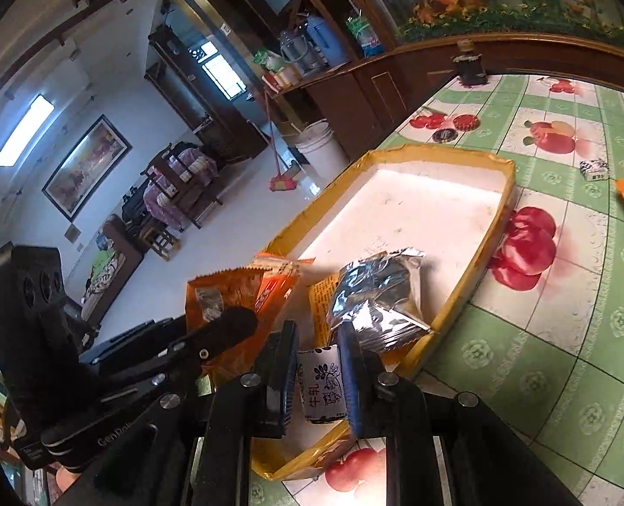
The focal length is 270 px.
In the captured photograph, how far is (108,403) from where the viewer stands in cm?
7.0

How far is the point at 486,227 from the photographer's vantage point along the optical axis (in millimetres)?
189

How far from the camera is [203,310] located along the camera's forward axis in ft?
0.466

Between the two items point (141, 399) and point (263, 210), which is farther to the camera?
point (263, 210)

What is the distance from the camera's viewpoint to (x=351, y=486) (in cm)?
12.2

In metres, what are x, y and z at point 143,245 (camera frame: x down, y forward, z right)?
(-0.149, 3.843, -2.836)

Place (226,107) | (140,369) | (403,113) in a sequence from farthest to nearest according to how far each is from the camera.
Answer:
(226,107)
(403,113)
(140,369)

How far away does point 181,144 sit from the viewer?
4247 mm

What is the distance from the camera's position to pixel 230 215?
8.575ft

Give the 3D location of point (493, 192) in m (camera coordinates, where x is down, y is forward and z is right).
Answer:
(-0.057, 0.197, 0.164)

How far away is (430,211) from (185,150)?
136.85 inches

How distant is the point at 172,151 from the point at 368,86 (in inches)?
95.26

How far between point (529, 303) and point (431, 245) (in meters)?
0.099

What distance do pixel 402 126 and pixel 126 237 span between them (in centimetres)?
456.6

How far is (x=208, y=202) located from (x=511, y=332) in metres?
3.400

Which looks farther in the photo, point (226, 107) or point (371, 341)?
point (226, 107)

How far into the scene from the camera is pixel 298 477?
0.123 m

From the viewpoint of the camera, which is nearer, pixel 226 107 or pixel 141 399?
pixel 141 399

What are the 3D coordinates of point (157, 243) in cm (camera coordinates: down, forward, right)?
(-13.6, 295.2, -194.6)

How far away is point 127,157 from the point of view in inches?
147.74

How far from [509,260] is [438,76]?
1.232m

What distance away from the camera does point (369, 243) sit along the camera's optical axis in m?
0.254

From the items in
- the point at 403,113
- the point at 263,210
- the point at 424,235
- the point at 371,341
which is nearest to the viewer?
the point at 371,341
